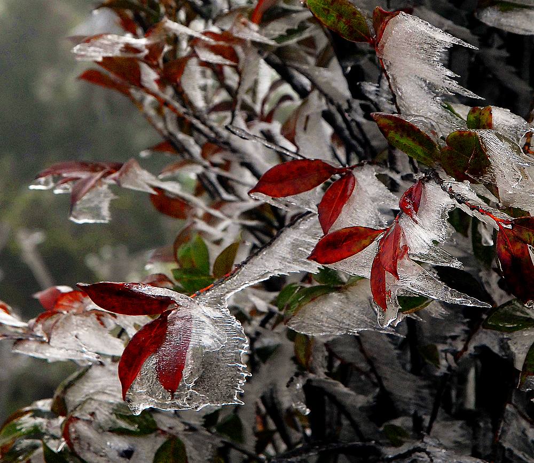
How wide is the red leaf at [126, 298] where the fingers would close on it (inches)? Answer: 0.6 in.
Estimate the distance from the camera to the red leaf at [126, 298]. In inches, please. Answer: 16.0 in.
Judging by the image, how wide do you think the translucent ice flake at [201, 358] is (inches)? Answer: 2.4 in.
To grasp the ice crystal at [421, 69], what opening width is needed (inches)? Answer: 1.9 in.
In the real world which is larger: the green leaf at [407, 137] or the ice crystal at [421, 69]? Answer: The ice crystal.
